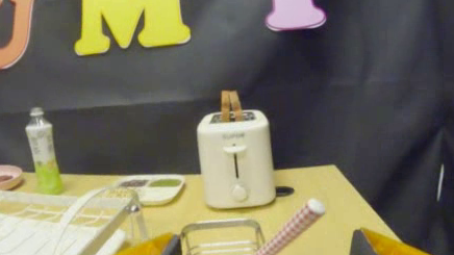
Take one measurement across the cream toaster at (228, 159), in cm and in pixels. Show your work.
Actual size ≈ 12.0 cm
Edges: (200, 163), (272, 155)
Size in pixels = √((272 - 200)² + (163 - 155)²) = 72 px
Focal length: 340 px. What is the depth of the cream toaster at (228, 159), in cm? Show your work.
Distance = focal length · actual size / size in pixels = 340 · 12.0 / 72 = 56.7 cm
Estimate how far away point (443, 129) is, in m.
0.892
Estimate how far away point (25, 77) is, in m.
0.798
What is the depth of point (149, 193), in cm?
61.6
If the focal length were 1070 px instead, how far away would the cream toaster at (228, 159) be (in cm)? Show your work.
Distance = focal length · actual size / size in pixels = 1070 · 12.0 / 72 = 178.3 cm
